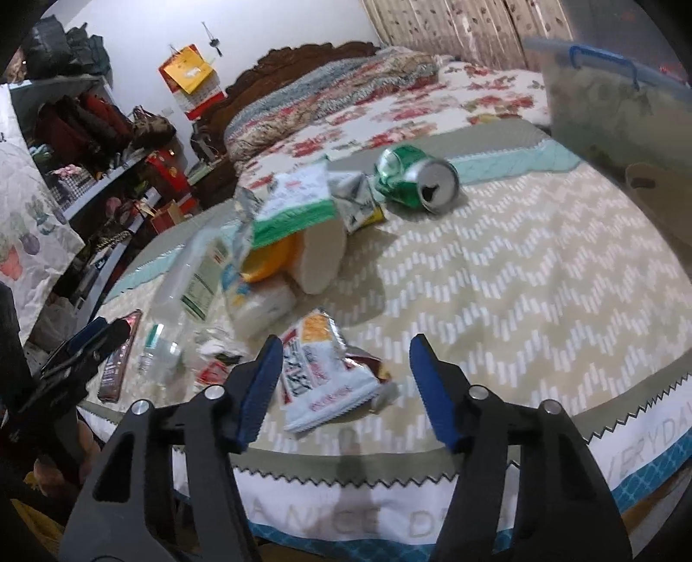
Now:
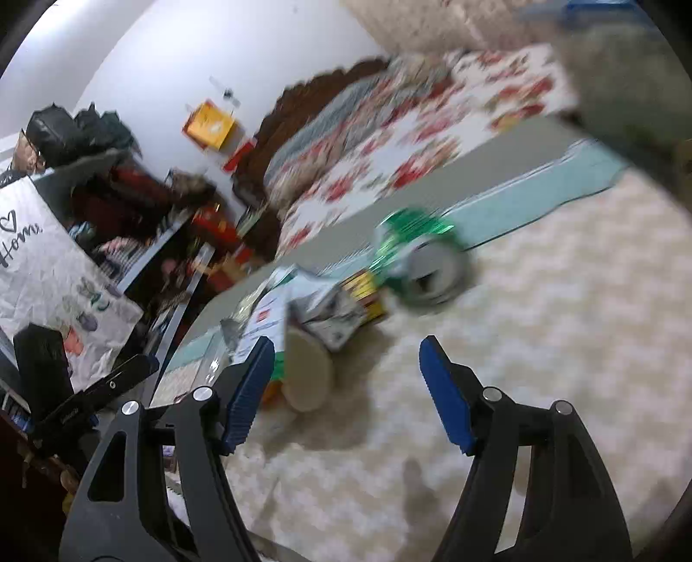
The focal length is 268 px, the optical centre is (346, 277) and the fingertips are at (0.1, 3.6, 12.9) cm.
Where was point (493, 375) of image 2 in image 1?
[484, 257]
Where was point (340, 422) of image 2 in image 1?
[348, 301]
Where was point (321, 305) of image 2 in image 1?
[349, 187]
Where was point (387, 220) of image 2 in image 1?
[394, 149]
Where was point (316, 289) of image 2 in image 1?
[340, 175]
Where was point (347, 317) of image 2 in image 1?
[362, 207]
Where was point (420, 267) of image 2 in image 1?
[428, 179]
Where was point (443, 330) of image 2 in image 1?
[440, 230]
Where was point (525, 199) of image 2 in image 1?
[501, 165]
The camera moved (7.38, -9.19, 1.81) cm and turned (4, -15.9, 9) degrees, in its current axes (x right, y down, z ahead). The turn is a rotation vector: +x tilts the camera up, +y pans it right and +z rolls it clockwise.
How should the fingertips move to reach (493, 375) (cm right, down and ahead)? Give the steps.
In image 1: (484, 257)
Lens distortion: too large to triangulate
Depth by eye ≈ 14.9 cm
Right of the camera ≈ 9.7 cm
Down from the camera ≈ 6.4 cm
From the fingertips = (right, down, depth) - fingertips = (9.7, 6.4, 14.9) - (0.1, 3.6, 12.9) = (9.6, 2.8, 2.0) cm
Between the fingers? no
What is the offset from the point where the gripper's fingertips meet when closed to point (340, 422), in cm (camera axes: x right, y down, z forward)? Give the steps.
In image 1: (348, 301)
Lens distortion: too large to triangulate
Depth by eye ≈ 20.1 cm
Right of the camera ≈ -0.5 cm
Down from the camera ≈ 12.1 cm
From the fingertips = (right, down, depth) - fingertips = (-0.5, 12.1, 20.1) - (0.1, 3.6, 12.9) = (-0.6, 8.5, 7.2) cm
Between the fingers? no
